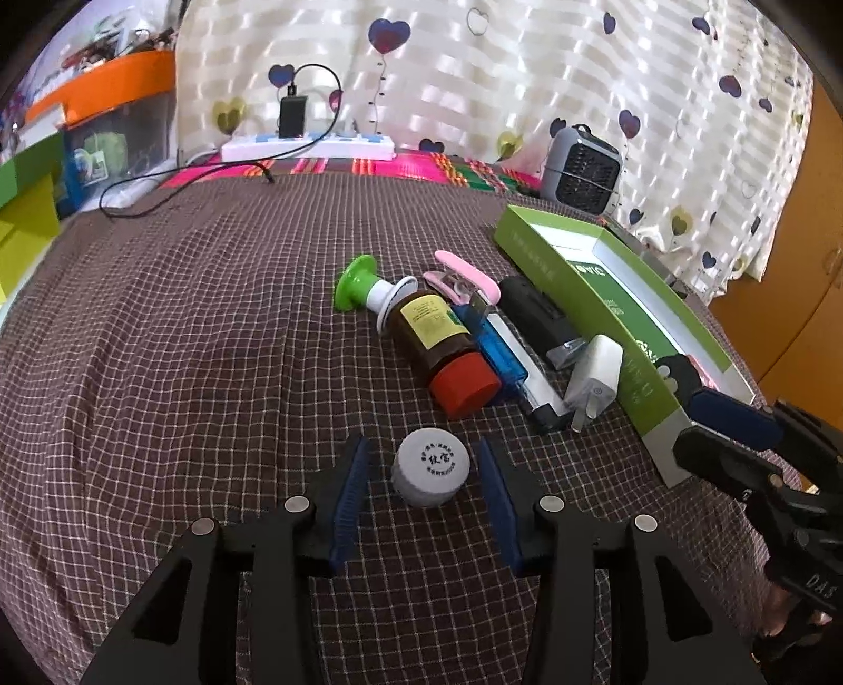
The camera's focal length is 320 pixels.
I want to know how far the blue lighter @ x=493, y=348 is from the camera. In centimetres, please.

Looks like 15.3 cm.

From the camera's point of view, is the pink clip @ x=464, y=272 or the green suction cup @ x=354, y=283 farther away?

The pink clip, it's more distant.

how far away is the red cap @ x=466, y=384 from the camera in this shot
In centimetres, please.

I'd estimate 12.9 cm.

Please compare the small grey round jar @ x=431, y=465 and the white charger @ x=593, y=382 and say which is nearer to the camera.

The small grey round jar is nearer the lens.

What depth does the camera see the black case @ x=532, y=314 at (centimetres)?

Its depth is about 18.5 cm.

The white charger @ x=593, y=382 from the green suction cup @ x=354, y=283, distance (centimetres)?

About 12.8 cm.

